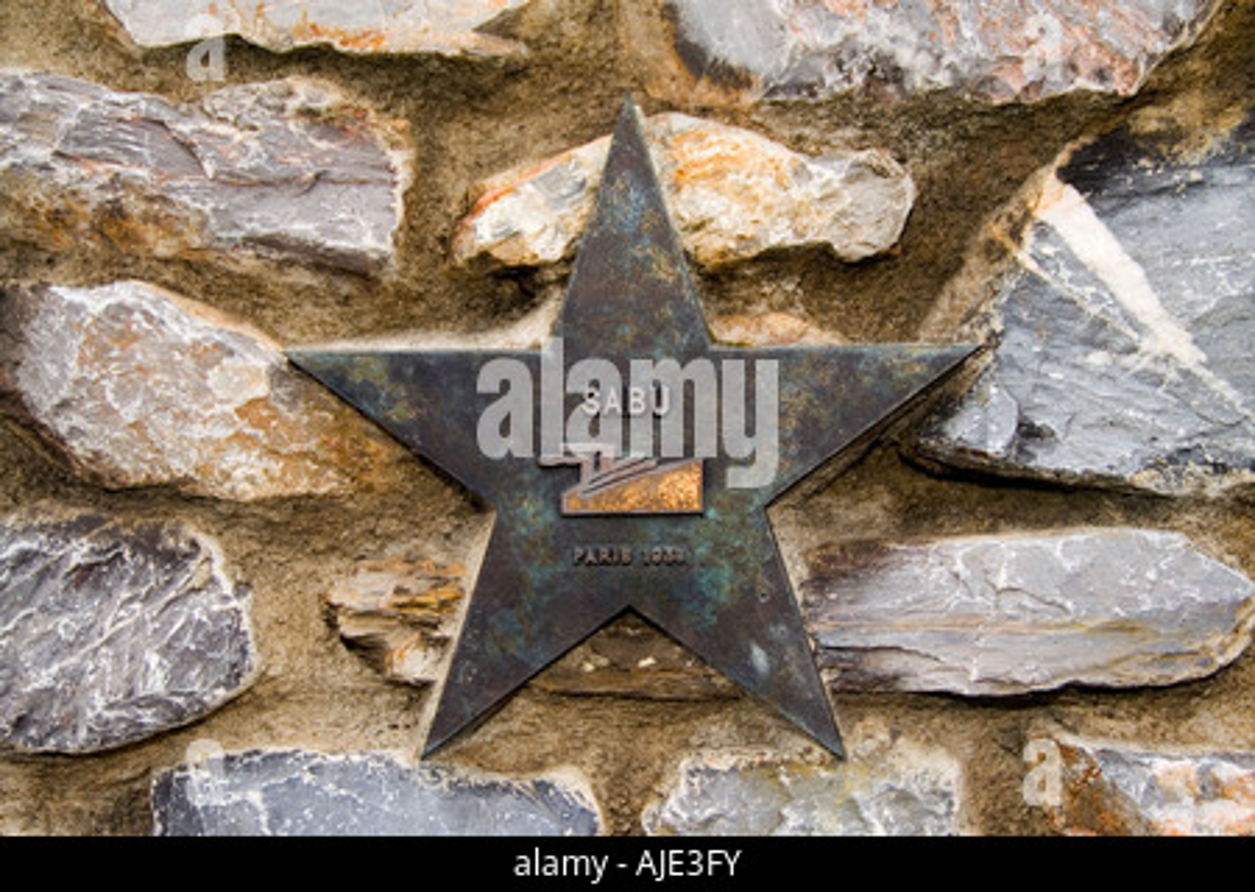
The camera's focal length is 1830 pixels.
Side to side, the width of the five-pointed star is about 0.39 metres.
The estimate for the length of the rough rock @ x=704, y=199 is 0.27 metres.
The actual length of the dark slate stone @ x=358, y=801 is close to 0.26 metres.
